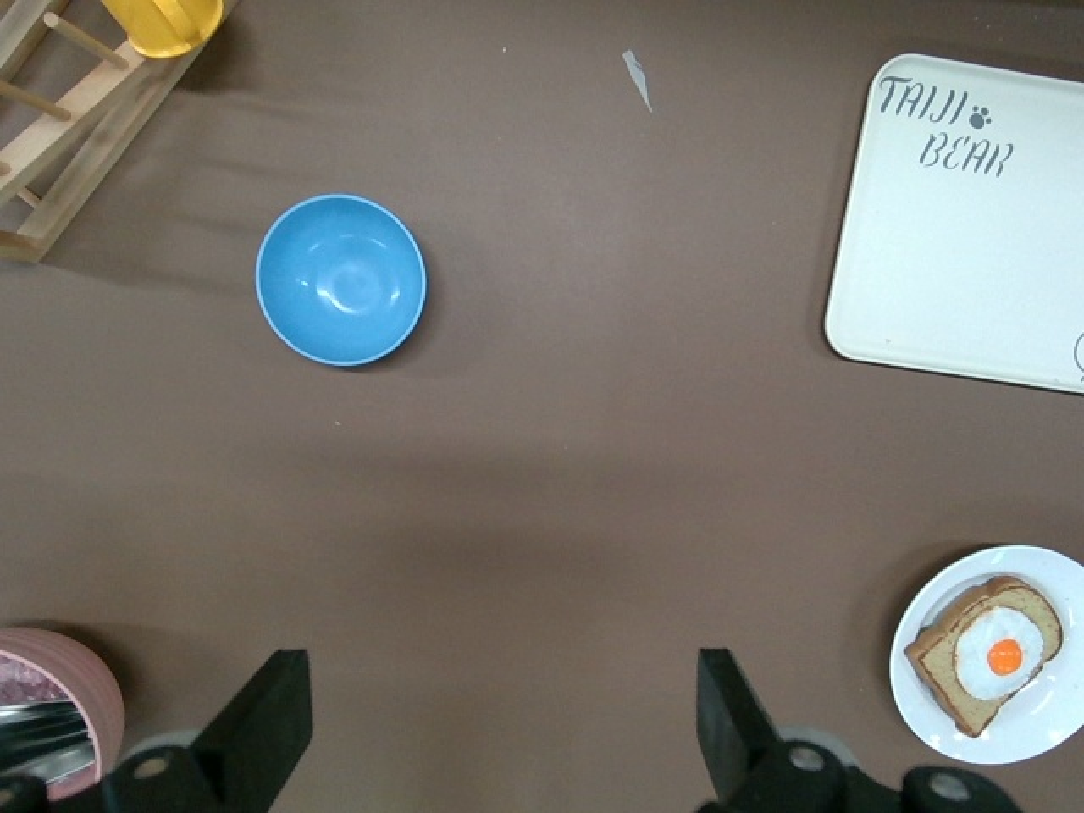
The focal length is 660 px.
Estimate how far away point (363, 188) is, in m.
0.564
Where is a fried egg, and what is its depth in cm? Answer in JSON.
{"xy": [1000, 651], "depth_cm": 61.7}
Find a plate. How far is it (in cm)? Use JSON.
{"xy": [1040, 718], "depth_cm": 64.5}
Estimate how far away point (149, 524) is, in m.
0.596
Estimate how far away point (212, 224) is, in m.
0.562
